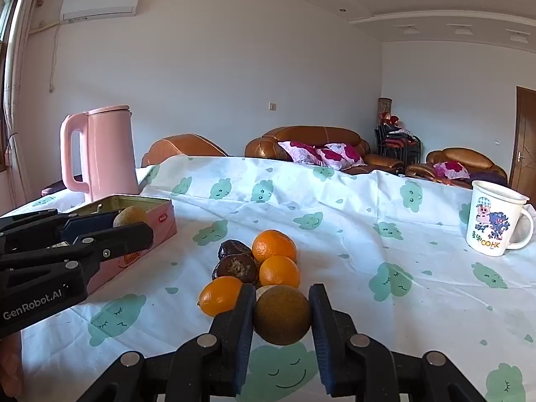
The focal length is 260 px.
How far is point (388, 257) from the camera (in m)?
0.287
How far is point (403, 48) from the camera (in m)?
3.481
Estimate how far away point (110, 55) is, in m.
1.607
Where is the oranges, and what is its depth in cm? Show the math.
Pixel: (274, 246)
Opposite edges: (251, 248), (294, 244)
Span in pixels = √((294 - 251)² + (248 - 244)²) = 43 px
Actual span ≈ 4.4 cm
Depth = focal length · actual span / span in pixels = 260 · 4.4 / 43 = 26.6 cm
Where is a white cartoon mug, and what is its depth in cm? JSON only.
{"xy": [494, 222], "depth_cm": 27.2}
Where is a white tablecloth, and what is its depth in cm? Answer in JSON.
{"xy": [402, 314], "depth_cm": 19.5}
